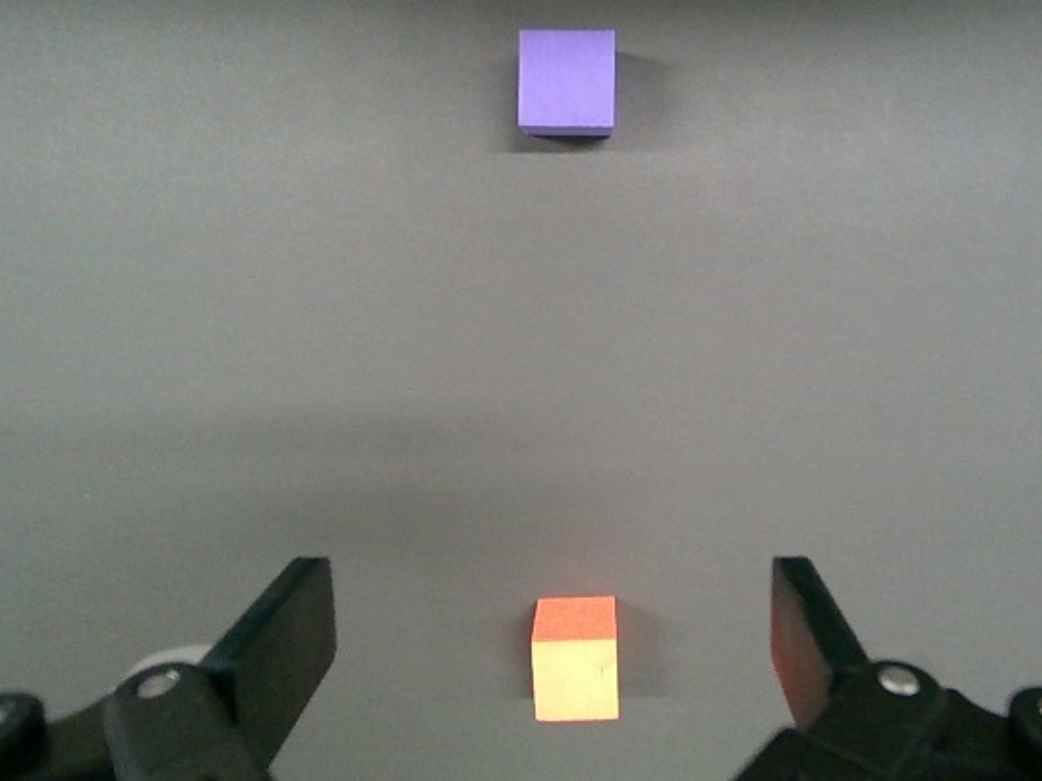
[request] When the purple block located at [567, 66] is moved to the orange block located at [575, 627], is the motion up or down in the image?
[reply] Down
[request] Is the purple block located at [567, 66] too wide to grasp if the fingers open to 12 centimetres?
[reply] No
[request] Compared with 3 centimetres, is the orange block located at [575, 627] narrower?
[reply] No
